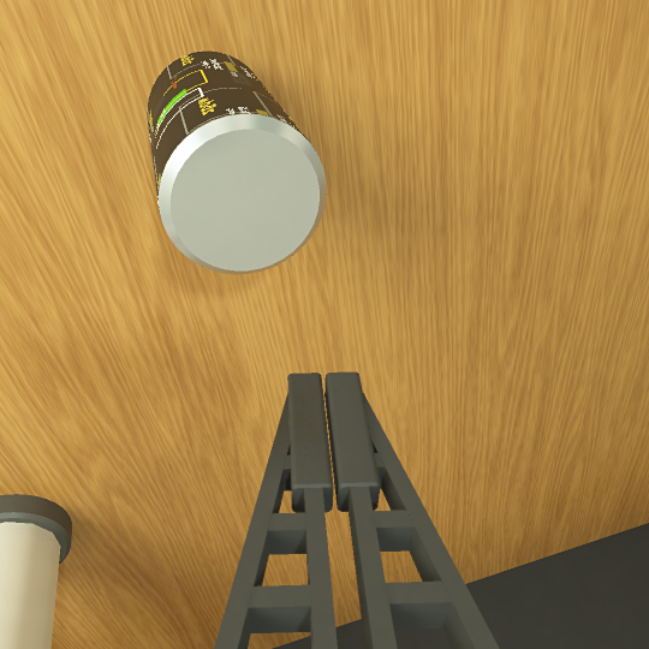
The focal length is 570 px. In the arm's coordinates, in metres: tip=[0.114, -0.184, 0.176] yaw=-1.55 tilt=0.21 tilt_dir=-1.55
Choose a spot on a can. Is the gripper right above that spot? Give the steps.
Can: pixel (231, 166)
Where the gripper would land: (245, 202)
Error right in the picture ~ -0.005 m
Error up in the picture ~ 0.014 m
Picture right, in the arm's axes = (cos(yaw), sin(yaw)) = (cos(-1.55), sin(-1.55)) = (0.021, -1.000)
Picture up, in the arm's axes = (-sin(yaw), cos(yaw)) = (1.000, 0.021)
Move = error right * picture right + error up * picture up = -0.005 * (0.021, -1.000) + 0.014 * (1.000, 0.021) = (0.014, 0.005) m
New position = tip + move = (0.114, -0.184) + (0.014, 0.005) = (0.128, -0.179) m
Length of the move = sqrt(0.014**2 + 0.005**2) = 0.015 m
Lined up (within 0.02 m)? 0.015 < 0.02, so yes
